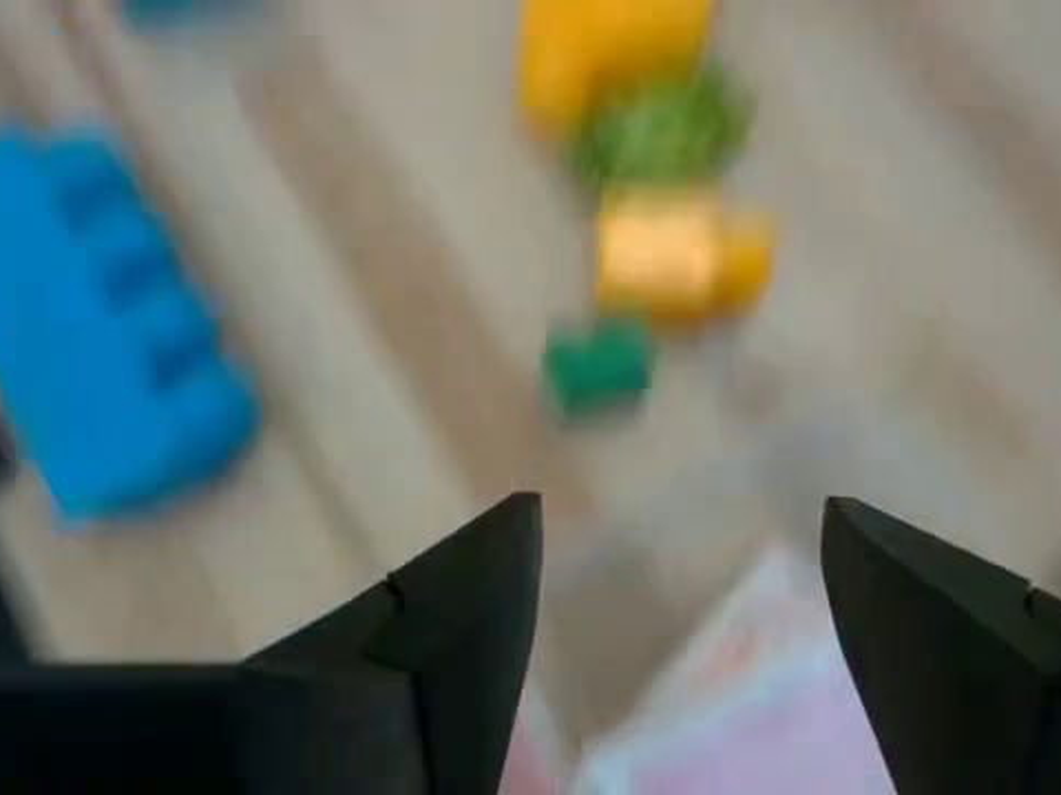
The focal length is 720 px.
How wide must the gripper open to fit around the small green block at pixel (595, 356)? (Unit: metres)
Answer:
approx. 0.033 metres
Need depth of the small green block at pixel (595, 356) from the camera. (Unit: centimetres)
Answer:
approx. 22.0 centimetres
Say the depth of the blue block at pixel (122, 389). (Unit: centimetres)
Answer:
approx. 21.4 centimetres
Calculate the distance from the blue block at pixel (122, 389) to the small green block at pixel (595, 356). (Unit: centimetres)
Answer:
approx. 14.3 centimetres
